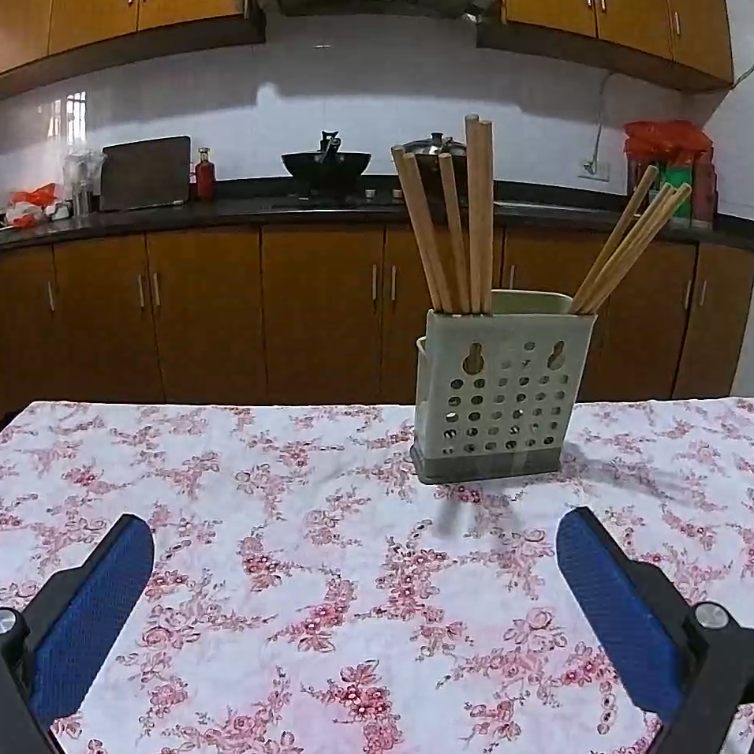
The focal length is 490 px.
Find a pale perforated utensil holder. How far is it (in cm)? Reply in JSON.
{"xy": [499, 381], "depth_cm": 35.0}
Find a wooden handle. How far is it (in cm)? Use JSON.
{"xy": [407, 167], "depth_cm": 24.6}
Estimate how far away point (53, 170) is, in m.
1.79
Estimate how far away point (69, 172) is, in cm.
169.2
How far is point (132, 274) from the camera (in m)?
1.44
